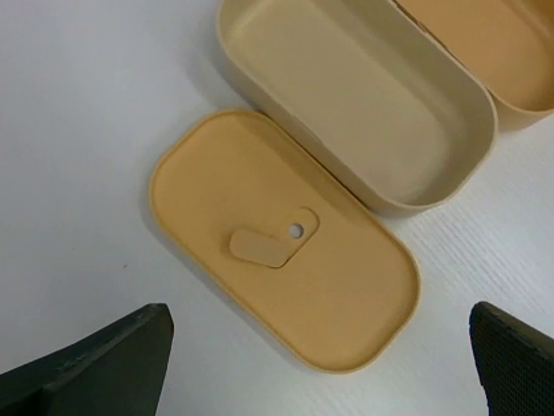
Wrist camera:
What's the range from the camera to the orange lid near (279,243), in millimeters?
331
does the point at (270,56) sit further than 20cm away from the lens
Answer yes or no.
yes
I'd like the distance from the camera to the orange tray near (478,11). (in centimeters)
38.1
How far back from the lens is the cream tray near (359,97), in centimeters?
36.2
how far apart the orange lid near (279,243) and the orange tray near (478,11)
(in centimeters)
22.7
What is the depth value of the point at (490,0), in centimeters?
38.3
